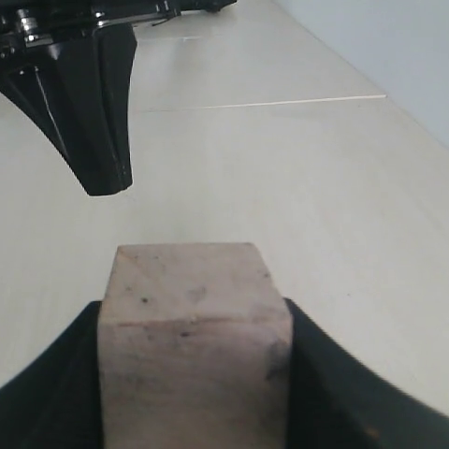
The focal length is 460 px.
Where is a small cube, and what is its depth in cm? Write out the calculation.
Pixel: (195, 351)
Opposite edges: (97, 346), (291, 346)
Apparent size = 291 - 97 = 194 px
True size ≈ 3.8 cm
Depth = focal length × true size / apparent size = 460 × 3.8 / 194 = 9.0 cm
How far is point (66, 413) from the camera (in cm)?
6.9
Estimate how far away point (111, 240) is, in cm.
49.2
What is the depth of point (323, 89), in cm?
81.7
